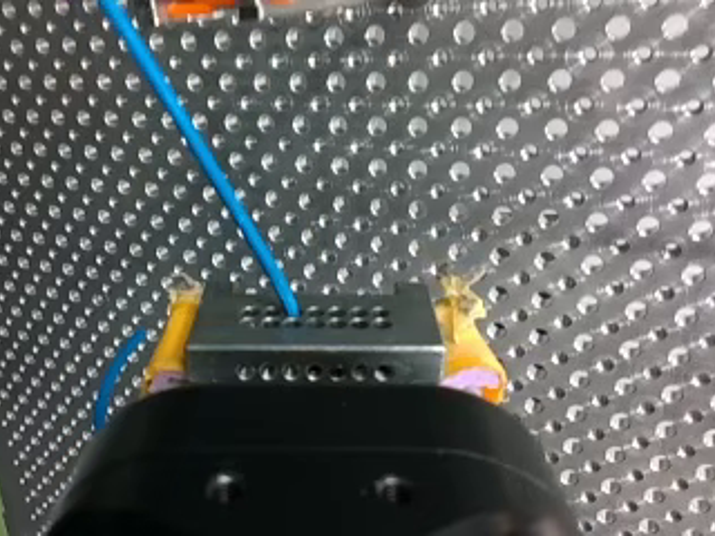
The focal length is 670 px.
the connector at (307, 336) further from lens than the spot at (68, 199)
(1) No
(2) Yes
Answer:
(1)
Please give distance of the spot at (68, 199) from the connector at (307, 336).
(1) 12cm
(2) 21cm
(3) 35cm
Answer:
(3)
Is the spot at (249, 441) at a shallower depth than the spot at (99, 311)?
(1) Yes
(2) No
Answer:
(1)
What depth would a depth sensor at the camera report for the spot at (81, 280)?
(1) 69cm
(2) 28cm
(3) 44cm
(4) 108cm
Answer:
(3)
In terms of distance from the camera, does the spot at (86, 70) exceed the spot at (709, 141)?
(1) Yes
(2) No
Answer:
(1)
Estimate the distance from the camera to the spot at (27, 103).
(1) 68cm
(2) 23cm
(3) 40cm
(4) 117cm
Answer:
(3)
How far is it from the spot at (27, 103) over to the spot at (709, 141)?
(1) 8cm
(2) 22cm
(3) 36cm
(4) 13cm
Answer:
(3)
